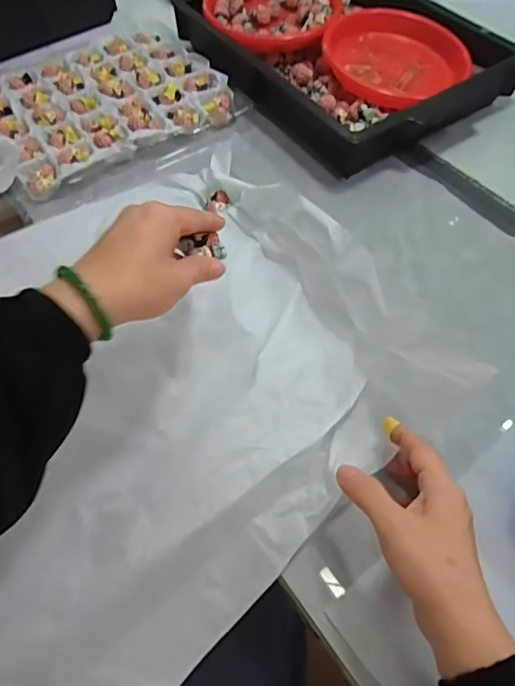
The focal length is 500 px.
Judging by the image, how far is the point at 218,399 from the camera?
1.237ft

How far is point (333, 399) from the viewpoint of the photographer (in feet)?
1.249

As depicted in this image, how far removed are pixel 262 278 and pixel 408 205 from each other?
20.9 cm

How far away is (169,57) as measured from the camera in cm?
66.6

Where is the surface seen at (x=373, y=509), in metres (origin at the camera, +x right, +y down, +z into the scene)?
(0.069, 0.098, 0.295)

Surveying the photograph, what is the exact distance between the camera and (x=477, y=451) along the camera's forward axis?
387 mm

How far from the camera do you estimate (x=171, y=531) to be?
1.074 ft

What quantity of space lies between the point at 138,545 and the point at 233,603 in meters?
0.080

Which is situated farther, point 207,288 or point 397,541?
point 207,288

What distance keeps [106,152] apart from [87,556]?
43.4cm

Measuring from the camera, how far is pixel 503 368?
0.433 metres

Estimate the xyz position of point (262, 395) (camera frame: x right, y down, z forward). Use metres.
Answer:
(0.003, 0.040, 0.374)

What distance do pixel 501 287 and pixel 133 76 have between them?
51.7cm

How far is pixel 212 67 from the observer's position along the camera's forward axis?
644 mm

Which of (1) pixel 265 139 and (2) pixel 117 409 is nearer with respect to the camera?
(2) pixel 117 409

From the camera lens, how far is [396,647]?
0.325 metres

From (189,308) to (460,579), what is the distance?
0.909 ft

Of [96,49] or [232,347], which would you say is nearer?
[232,347]

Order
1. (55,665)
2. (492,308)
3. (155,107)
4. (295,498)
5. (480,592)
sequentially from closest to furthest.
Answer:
(480,592)
(55,665)
(295,498)
(492,308)
(155,107)

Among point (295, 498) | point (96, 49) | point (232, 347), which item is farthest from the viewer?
point (96, 49)

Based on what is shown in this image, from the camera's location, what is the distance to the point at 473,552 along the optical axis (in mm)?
280

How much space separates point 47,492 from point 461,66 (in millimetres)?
653

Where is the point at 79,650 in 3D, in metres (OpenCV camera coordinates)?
(-0.112, 0.193, 0.309)
